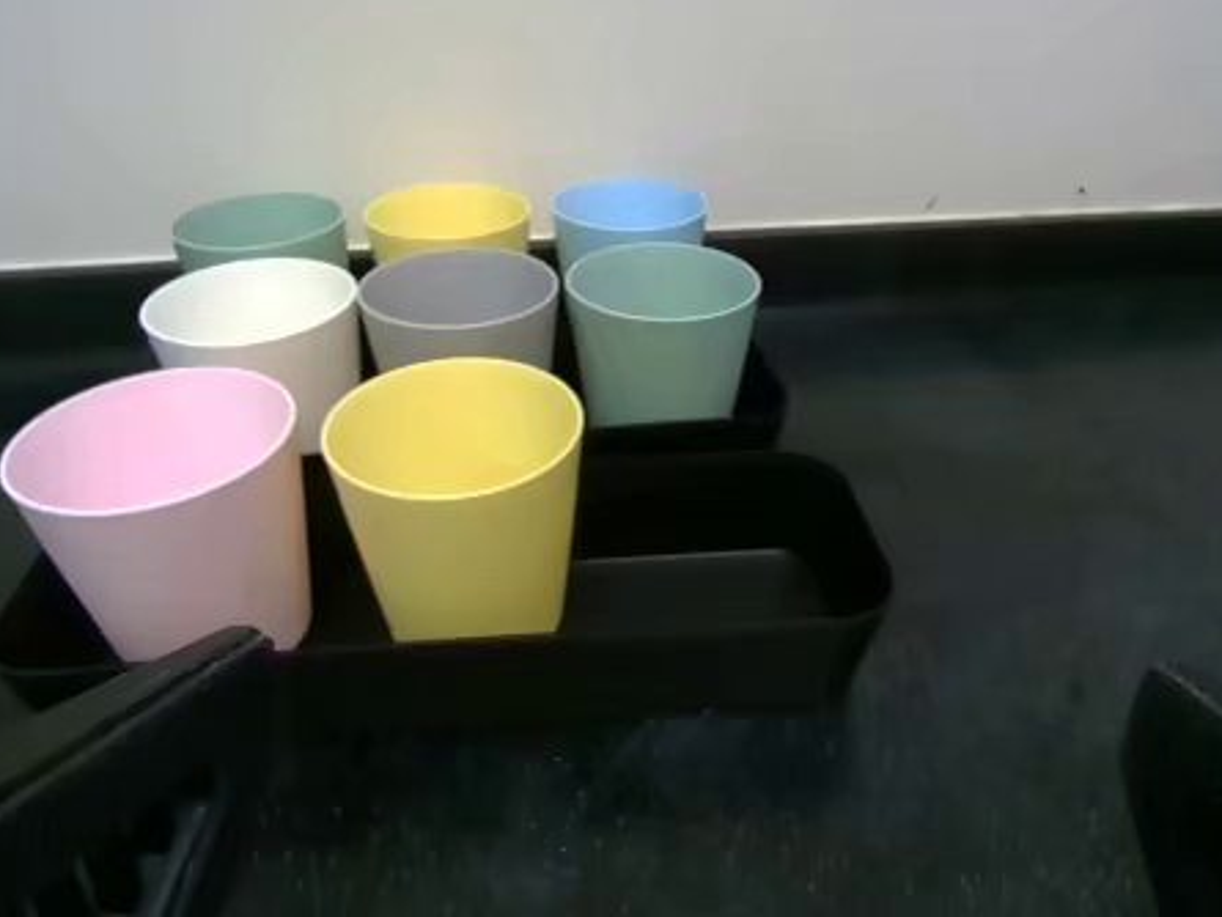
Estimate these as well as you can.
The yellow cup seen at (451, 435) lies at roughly 28.9 centimeters from the camera.
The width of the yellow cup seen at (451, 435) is 6.2 centimeters.
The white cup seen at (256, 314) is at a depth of 36.1 centimeters.
